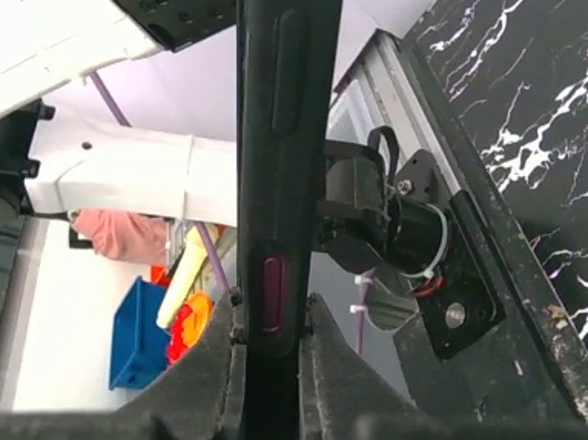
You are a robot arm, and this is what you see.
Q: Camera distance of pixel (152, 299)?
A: roughly 247.4 centimeters
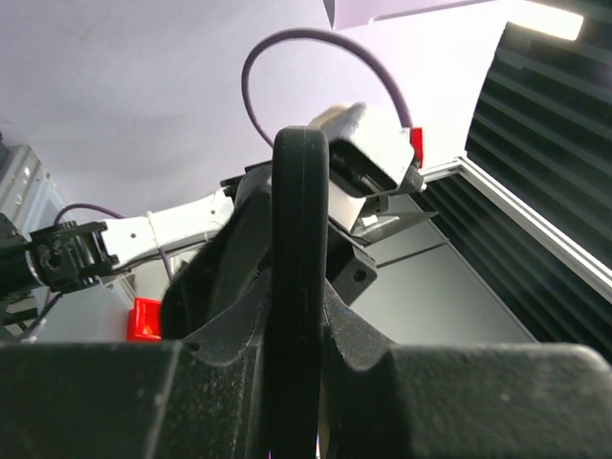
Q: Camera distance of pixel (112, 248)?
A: roughly 48.7 centimeters
